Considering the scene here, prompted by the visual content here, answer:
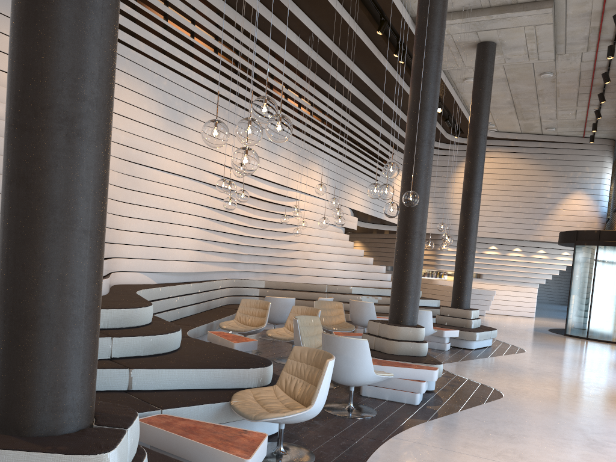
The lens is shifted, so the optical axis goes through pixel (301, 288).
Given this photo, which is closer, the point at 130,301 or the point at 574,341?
the point at 130,301

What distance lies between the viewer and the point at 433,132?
21.9ft

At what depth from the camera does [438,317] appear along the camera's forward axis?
35.5 ft

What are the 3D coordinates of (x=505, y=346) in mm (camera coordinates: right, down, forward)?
(4181, 1199, 10882)

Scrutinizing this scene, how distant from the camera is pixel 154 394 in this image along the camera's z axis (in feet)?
12.6

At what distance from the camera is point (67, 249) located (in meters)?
1.95

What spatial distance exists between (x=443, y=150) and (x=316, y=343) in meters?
13.8

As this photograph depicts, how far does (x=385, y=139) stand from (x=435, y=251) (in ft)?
16.3

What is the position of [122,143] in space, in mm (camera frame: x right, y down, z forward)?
(-2285, -1846, 6756)

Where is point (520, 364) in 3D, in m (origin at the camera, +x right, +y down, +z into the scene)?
(3.60, 1.26, 8.74)

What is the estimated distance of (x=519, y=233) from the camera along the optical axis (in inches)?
704

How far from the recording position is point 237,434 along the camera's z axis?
3.18 metres

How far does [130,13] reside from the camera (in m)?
6.69

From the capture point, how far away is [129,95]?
22.3ft

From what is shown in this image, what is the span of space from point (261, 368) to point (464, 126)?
14398 mm

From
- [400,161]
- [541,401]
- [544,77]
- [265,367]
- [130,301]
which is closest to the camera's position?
[265,367]

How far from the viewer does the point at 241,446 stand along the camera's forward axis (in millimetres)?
2977

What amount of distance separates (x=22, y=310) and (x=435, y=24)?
630 centimetres

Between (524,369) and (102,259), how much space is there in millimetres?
7674

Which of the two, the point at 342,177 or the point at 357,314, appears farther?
the point at 342,177

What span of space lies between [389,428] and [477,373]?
3.40m

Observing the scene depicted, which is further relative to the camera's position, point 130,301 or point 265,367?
point 130,301

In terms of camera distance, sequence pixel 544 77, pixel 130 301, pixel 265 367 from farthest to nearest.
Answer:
pixel 544 77, pixel 130 301, pixel 265 367
